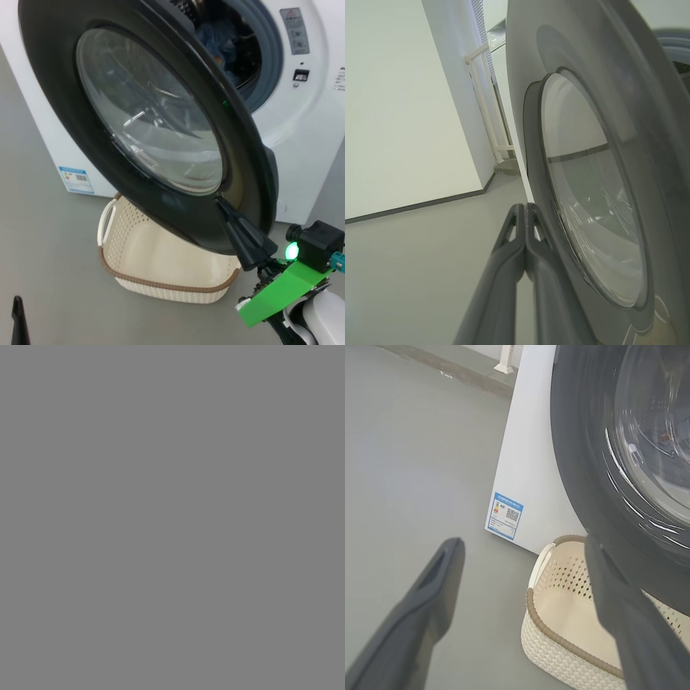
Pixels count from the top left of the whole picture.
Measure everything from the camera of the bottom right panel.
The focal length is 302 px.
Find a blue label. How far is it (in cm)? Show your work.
Location: (505, 516)
Edges: (489, 512), (518, 521)
Size in pixels = √((518 − 489)² + (521 − 512)²) = 30 px
Real size ≈ 6.2 cm
Depth = focal length × real size / size in pixels = 302 × 6.2 / 30 = 62.4 cm
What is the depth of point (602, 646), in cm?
49.8
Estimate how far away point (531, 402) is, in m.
0.46
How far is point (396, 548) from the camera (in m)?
0.53
